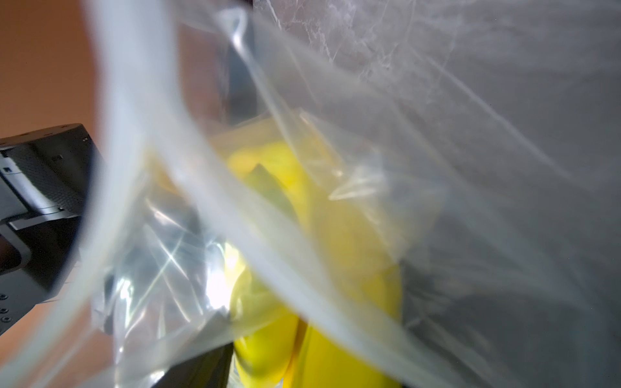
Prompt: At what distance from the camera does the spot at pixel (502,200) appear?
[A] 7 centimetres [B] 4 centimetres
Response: A

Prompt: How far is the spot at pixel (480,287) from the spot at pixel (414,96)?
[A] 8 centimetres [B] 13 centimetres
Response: A

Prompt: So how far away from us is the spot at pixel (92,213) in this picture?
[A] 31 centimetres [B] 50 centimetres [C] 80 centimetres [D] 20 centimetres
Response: D

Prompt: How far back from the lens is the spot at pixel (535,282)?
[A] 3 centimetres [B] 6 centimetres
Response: B

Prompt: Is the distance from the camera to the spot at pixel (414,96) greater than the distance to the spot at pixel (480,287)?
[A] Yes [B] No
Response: A

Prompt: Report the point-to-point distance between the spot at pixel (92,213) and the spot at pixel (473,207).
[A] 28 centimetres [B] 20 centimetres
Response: A

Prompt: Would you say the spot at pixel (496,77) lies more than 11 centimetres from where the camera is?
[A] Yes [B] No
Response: B

